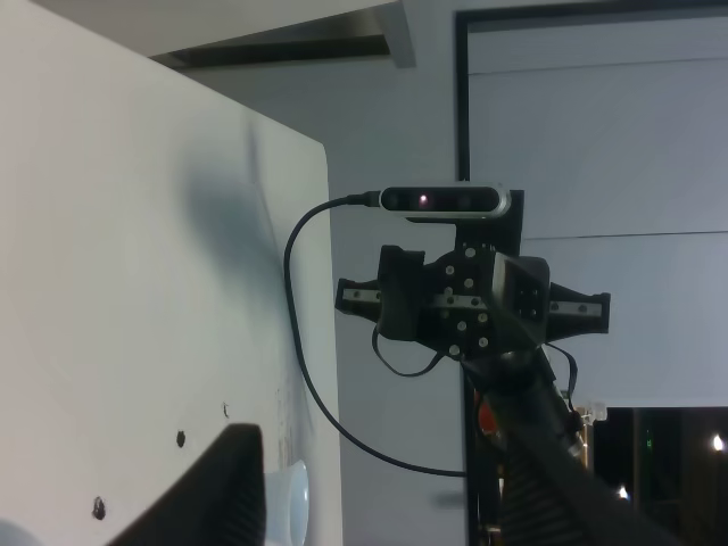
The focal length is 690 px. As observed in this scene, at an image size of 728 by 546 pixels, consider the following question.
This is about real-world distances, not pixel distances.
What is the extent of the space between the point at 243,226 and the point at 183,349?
0.491 feet

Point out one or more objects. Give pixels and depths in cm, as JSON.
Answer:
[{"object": "pale cup", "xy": [290, 496], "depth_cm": 59.2}]

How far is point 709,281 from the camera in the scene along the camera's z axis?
1.327 m

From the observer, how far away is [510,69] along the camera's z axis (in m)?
1.326

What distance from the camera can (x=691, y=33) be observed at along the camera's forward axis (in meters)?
1.292

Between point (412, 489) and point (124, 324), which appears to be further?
point (412, 489)

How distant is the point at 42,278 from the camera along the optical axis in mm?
277

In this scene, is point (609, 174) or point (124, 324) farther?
point (609, 174)

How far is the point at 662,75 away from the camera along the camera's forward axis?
130.5 centimetres

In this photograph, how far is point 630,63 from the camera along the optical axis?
1.308m

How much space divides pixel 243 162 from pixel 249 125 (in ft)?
0.127

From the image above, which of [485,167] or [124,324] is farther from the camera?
[485,167]

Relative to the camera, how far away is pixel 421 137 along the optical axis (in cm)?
135.3

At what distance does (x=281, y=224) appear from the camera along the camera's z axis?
661mm

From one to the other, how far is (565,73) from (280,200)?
2.829 ft

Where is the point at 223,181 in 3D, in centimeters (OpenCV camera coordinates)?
(-10.1, -6.4, 50.2)

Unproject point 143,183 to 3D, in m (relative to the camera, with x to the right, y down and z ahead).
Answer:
(-0.118, -0.046, 0.374)

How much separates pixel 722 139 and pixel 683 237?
19.4 cm
